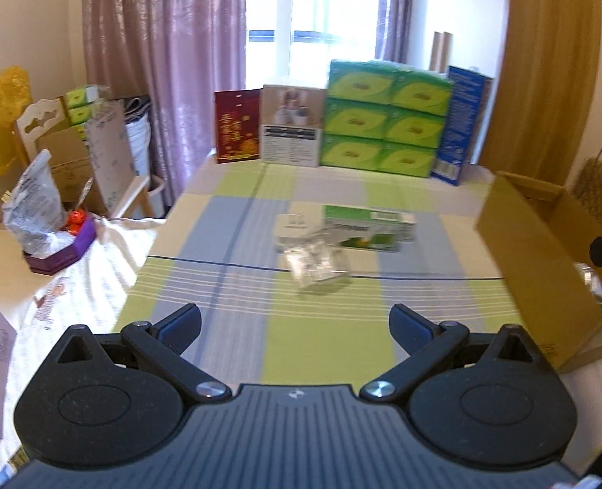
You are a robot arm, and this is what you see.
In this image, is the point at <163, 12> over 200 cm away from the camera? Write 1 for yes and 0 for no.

0

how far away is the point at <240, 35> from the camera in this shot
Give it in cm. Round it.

113 cm

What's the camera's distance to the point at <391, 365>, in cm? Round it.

29 cm

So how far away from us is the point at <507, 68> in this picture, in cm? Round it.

53 cm

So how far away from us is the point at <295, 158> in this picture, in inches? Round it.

24 in

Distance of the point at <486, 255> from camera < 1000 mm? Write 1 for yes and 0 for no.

1

